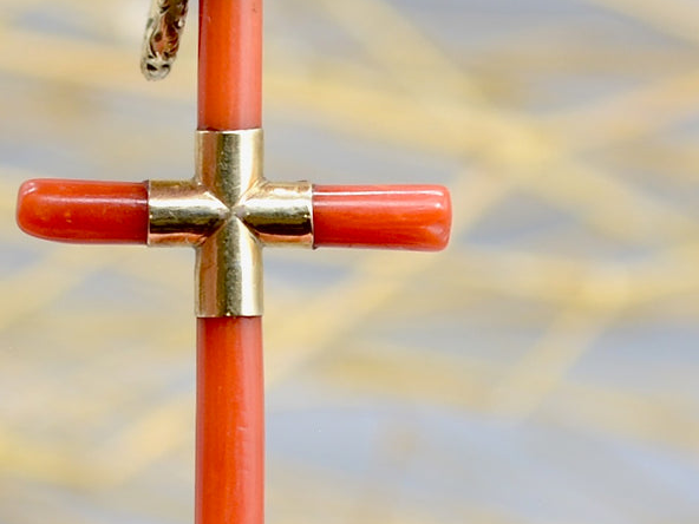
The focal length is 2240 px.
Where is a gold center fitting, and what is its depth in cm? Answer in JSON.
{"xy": [228, 218], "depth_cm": 13.4}
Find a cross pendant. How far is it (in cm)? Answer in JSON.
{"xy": [230, 286], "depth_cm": 13.4}
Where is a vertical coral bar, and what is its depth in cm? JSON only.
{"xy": [230, 382], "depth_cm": 13.5}
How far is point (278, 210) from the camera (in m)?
0.134
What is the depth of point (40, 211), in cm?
13.4
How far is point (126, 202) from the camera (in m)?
0.134
